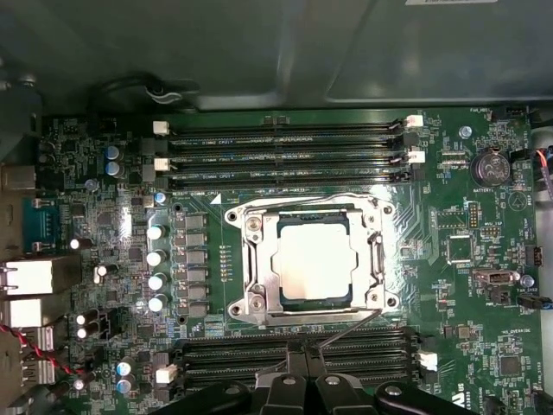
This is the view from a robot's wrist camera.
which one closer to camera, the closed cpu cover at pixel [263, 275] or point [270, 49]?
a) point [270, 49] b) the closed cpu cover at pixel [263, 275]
a)
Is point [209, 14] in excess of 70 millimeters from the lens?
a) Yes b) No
a)
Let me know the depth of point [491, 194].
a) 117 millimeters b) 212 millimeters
b)
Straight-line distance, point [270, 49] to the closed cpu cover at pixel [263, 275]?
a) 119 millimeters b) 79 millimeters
a)
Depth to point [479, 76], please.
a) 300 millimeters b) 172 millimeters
b)
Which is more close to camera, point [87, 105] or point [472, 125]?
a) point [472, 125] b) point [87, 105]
b)
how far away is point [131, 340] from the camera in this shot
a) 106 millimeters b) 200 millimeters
b)
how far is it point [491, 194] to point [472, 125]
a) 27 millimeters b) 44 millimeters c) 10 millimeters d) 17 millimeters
b)
